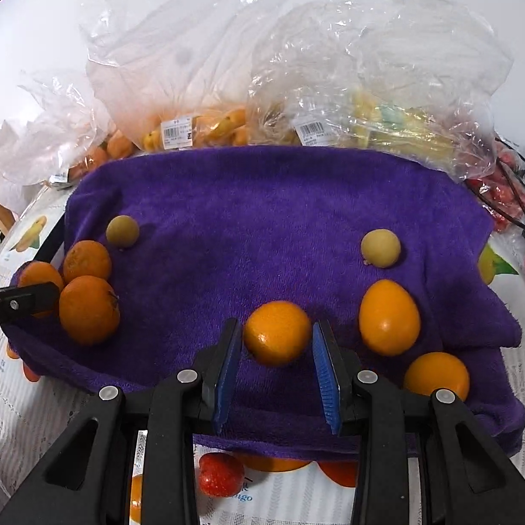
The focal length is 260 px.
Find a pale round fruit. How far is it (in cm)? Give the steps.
Pixel: (380, 247)
Opposite edges: (381, 229), (381, 268)
Span in pixels = 268 − 229 = 39 px
Physical span ≈ 2.4 cm
Distance from the camera = focal length × physical span ÷ span in pixels = 260 × 2.4 ÷ 39 = 16.0 cm
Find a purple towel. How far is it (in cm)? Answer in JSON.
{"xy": [242, 228], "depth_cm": 19.6}
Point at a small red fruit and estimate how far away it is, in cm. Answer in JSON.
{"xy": [220, 479], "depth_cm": 8.3}
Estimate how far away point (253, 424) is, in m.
0.088
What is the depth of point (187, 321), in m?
0.150
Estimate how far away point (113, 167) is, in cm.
22.9
